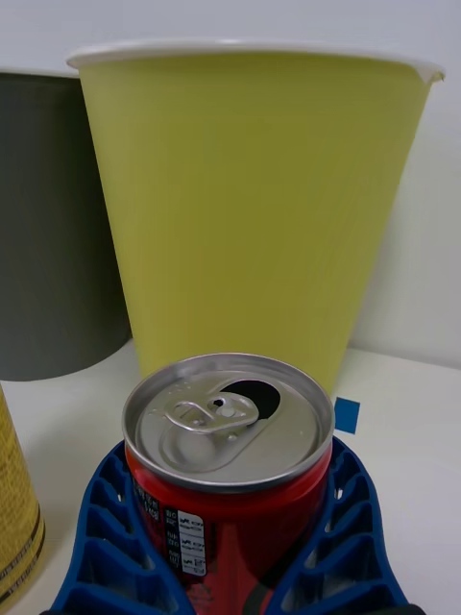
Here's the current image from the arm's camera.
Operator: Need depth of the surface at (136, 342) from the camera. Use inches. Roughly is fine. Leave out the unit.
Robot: 11
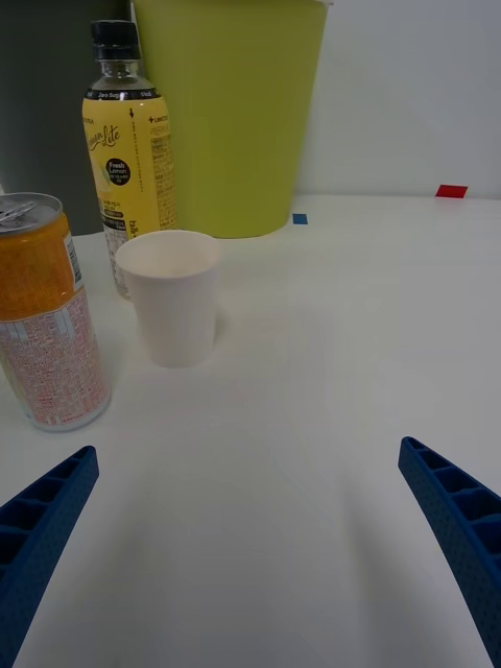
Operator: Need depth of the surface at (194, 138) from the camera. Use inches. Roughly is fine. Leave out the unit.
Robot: 17
